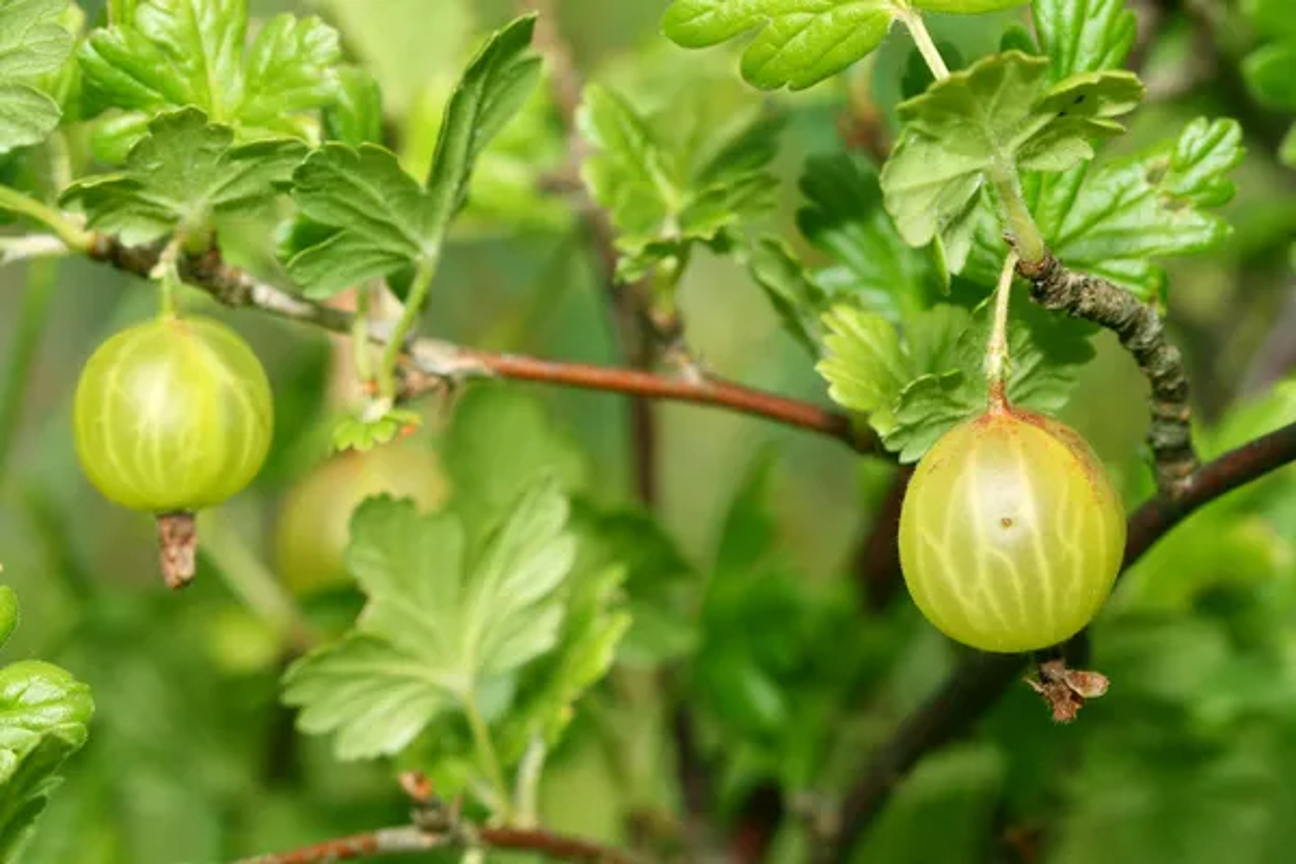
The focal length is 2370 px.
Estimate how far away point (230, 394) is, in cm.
17.7
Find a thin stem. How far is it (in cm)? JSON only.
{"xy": [478, 359], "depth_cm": 18.7}
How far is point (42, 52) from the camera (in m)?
0.17
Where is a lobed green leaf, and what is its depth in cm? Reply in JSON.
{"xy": [435, 618], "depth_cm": 20.2}
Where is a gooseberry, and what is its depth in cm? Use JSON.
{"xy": [173, 424], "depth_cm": 17.3}
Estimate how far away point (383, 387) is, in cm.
18.2
